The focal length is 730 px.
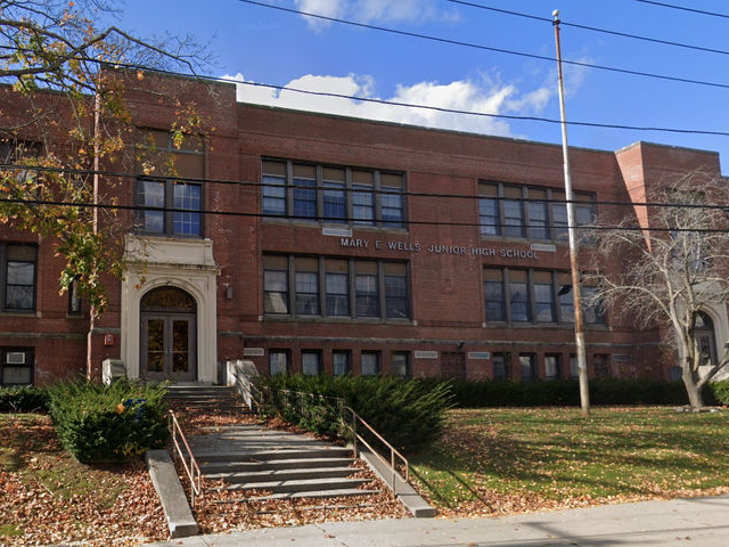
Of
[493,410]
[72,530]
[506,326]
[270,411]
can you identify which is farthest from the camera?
[506,326]

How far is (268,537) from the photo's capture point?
10664mm

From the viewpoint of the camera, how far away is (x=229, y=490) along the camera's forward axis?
12.7 m

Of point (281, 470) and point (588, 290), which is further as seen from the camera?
point (588, 290)

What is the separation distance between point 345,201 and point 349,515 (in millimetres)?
18310

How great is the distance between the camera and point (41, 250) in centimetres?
2392

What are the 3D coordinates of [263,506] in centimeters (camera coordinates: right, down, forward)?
(-170, 392, 1216)

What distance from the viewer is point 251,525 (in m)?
11.3

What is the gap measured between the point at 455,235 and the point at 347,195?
199 inches

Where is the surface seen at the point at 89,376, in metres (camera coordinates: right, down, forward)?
(-8.44, 3.16, 22.03)

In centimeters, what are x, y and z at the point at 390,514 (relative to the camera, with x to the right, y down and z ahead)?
(43, 406, 1226)

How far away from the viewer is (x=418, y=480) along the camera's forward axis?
13946 mm

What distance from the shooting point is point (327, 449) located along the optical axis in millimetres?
15202

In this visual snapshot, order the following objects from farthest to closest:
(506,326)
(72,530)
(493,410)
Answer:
(506,326) > (493,410) > (72,530)

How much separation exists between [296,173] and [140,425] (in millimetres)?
16460

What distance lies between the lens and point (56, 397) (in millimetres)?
15269

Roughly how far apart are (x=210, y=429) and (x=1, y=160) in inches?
473

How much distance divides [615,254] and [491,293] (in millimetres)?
6570

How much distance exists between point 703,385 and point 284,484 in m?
20.2

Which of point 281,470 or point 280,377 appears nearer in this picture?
point 281,470

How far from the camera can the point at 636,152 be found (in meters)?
33.8

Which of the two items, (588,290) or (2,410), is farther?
(588,290)

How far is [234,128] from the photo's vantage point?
1032 inches
